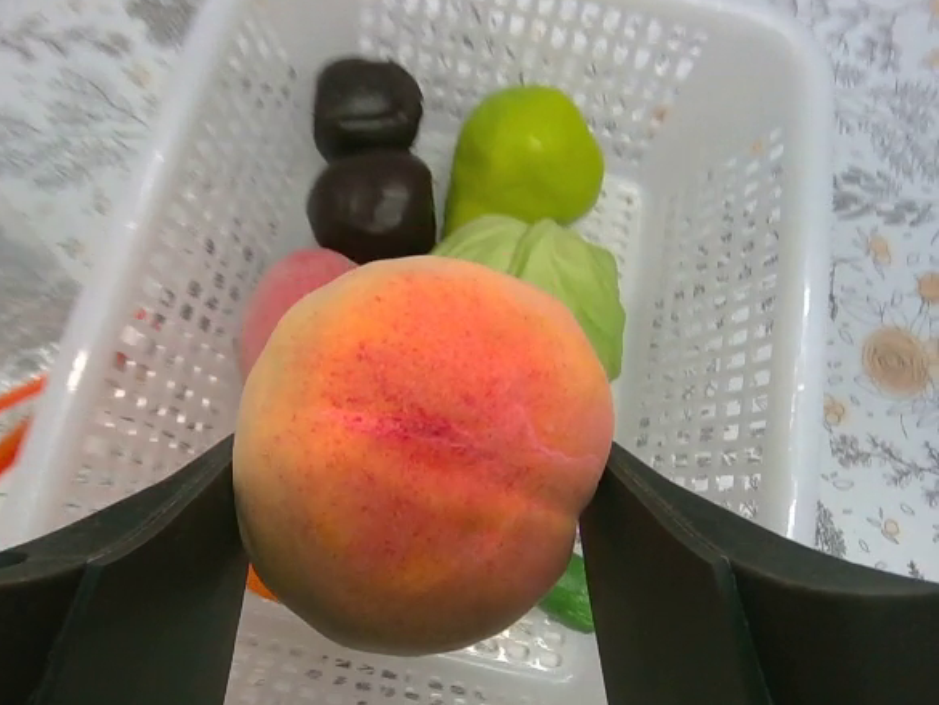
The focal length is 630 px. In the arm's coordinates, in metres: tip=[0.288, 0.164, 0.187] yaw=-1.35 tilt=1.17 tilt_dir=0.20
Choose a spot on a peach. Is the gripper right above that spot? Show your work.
Peach: at (427, 421)
Where the gripper would land: (420, 446)
Error right in the picture ≈ -0.001 m
Error up in the picture ≈ -0.004 m
Picture right, in the arm's axes = (cos(yaw), sin(yaw)) = (cos(-1.35), sin(-1.35)) = (0.219, -0.976)
Picture up, in the arm's axes = (-sin(yaw), cos(yaw)) = (0.976, 0.219)
Move = error right × picture right + error up × picture up = -0.001 × (0.219, -0.976) + (-0.004) × (0.976, 0.219) = (-0.004, 0.000) m
New position = tip + move = (0.288, 0.164) + (-0.004, 0.000) = (0.284, 0.164) m
Length of the move = √((-0.004)² + 0.000²) = 0.004 m
Lined up (within 0.02 m)? 0.004 < 0.02, so yes
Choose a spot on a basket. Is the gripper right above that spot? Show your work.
Basket: at (702, 92)
Where the gripper would land: (420, 446)
Error right in the picture ≈ 0.139 m
Error up in the picture ≈ 0.191 m
Picture right, in the arm's axes = (cos(yaw), sin(yaw)) = (cos(-1.35), sin(-1.35)) = (0.219, -0.976)
Picture up, in the arm's axes = (-sin(yaw), cos(yaw)) = (0.976, 0.219)
Move = error right × picture right + error up × picture up = 0.139 × (0.219, -0.976) + 0.191 × (0.976, 0.219) = (0.217, -0.094) m
New position = tip + move = (0.288, 0.164) + (0.217, -0.094) = (0.505, 0.070) m
Length of the move = √(0.217² + (-0.094)²) = 0.236 m
Lined up (within 0.02 m)? 0.236 ≥ 0.02, so no
